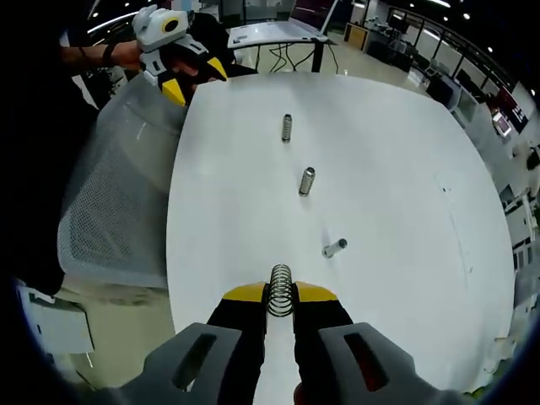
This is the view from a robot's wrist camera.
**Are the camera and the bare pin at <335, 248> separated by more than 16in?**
no

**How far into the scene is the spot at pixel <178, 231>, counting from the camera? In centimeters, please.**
24.5cm

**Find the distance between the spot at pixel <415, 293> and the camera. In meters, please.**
0.204m

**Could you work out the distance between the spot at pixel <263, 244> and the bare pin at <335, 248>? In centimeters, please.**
9.7cm

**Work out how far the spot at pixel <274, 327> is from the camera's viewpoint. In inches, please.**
7.6in

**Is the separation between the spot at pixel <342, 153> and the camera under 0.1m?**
no

